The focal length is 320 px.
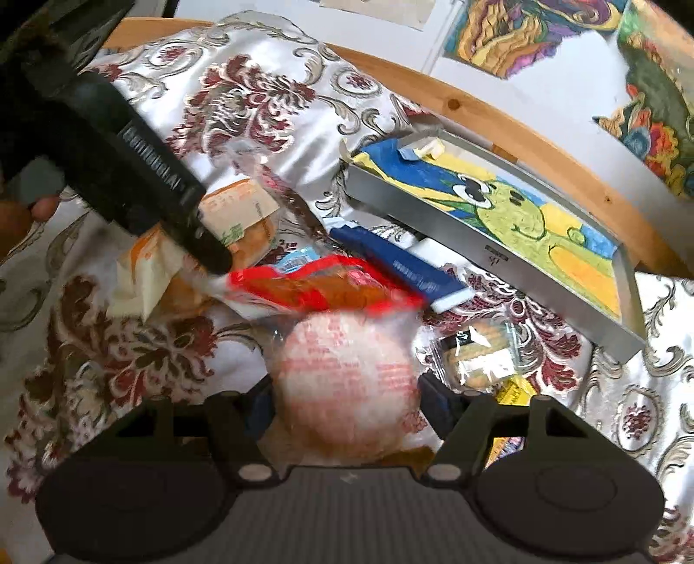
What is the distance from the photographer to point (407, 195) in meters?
0.278

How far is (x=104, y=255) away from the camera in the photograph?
18.2 centimetres

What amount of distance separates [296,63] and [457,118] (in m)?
0.258

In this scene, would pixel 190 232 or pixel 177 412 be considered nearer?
pixel 177 412

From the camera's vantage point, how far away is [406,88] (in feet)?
1.455

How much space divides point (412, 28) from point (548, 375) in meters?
0.611

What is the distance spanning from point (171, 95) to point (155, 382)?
307 mm

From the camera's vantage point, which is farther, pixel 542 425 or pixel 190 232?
pixel 190 232

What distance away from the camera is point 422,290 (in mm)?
226

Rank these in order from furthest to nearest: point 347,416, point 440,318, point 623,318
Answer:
point 623,318 → point 440,318 → point 347,416

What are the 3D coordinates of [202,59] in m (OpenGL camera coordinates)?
(-0.179, 0.294, -0.278)

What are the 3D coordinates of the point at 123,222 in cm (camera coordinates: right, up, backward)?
(-15.4, 5.4, -17.5)

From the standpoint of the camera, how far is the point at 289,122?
30.4 centimetres

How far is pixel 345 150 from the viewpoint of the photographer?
1.068 feet

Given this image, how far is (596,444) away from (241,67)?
1.384ft

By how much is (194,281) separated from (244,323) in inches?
2.14

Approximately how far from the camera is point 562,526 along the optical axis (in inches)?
1.35

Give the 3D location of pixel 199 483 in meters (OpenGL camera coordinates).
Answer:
(-0.028, -0.034, -0.048)

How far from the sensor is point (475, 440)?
67 millimetres

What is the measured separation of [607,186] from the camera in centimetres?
34.5

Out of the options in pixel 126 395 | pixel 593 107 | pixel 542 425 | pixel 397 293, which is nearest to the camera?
pixel 542 425

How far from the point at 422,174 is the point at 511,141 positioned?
17.3cm

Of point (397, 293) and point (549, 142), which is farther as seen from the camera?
point (549, 142)
